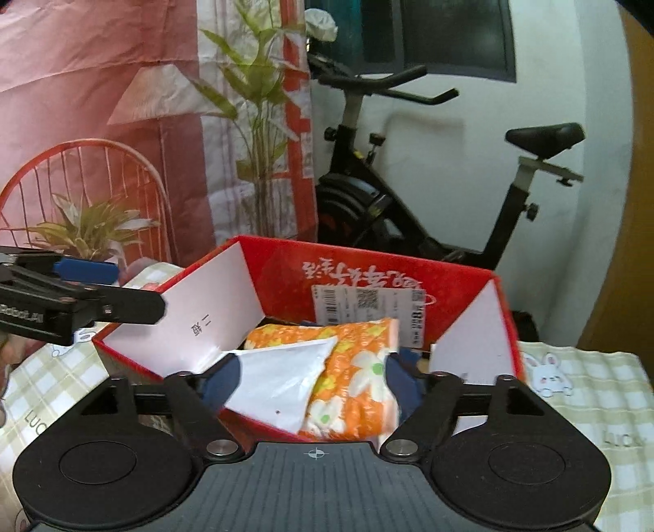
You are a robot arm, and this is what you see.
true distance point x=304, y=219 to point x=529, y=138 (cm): 72.6
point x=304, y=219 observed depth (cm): 96.5
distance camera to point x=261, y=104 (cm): 69.4
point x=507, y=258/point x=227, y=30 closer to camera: point x=227, y=30
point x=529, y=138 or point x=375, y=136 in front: point x=529, y=138
